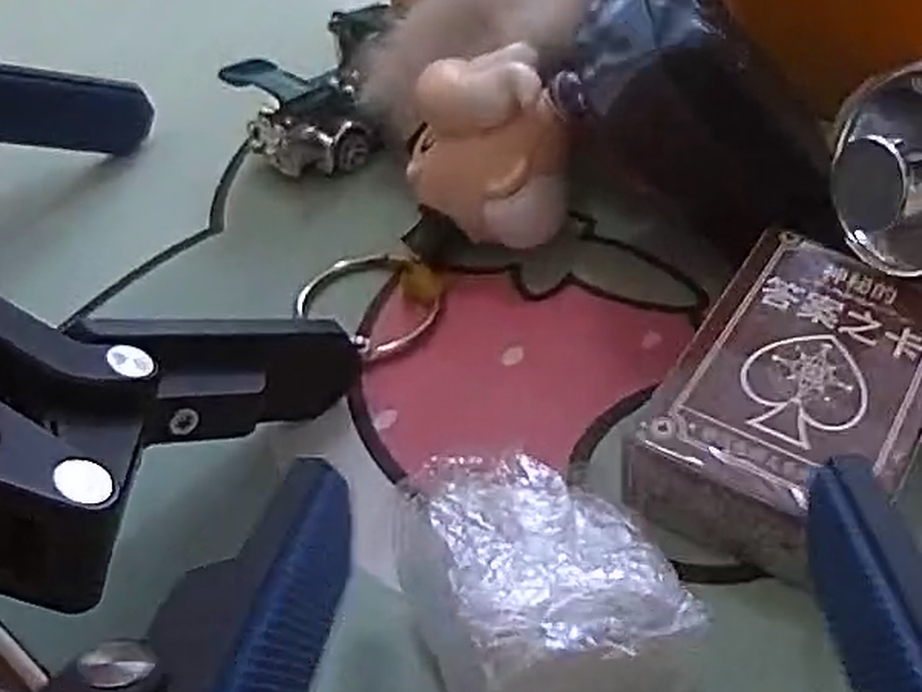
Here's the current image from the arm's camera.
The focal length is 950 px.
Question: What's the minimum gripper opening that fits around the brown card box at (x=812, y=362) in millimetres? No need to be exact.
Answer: 39 mm.

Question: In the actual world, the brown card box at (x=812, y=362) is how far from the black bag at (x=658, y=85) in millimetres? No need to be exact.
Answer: 50 mm.

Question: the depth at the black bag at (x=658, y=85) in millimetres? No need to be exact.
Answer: 151 mm.

